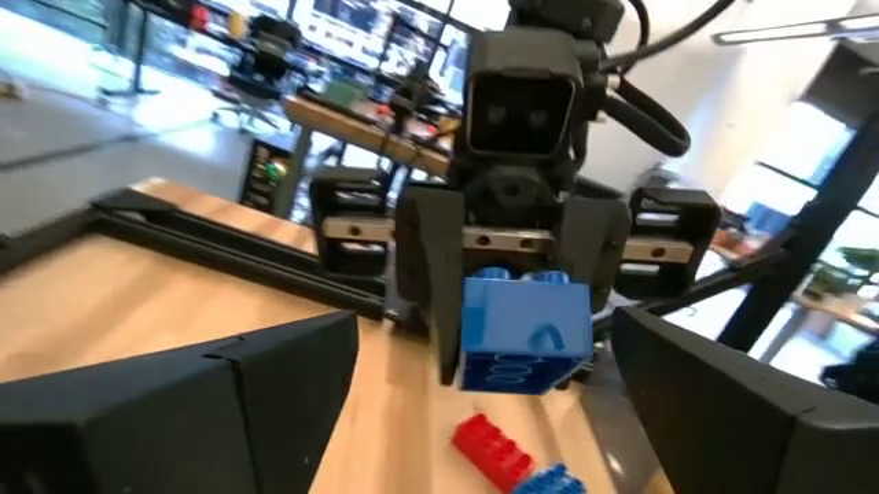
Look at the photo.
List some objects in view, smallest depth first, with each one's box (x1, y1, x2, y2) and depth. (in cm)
- red toy brick: [452, 413, 534, 493]; 35.2 cm
- wooden workbench: [0, 180, 670, 494]; 36.1 cm
- wooden workbench: [283, 96, 449, 187]; 161.8 cm
- green potted plant: [803, 265, 853, 301]; 283.1 cm
- wooden workbench: [710, 244, 879, 364]; 301.2 cm
- black office chair: [213, 15, 301, 132]; 355.6 cm

